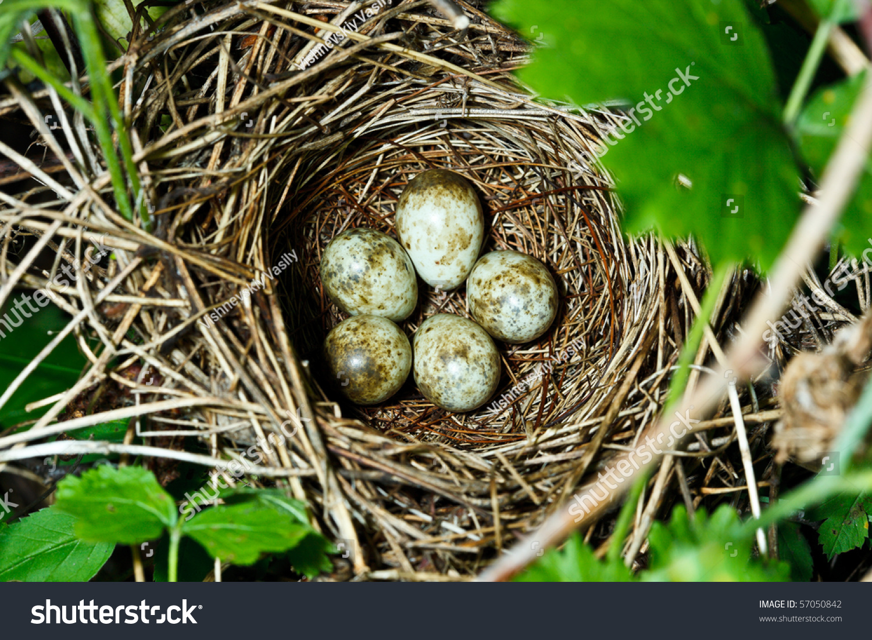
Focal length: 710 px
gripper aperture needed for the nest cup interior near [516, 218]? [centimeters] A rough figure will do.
Close to 6 cm.
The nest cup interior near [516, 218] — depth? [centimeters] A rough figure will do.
The camera is 13 cm from the nest cup interior near [516, 218].
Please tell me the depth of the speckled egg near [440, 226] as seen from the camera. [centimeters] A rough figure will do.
12 cm or so.
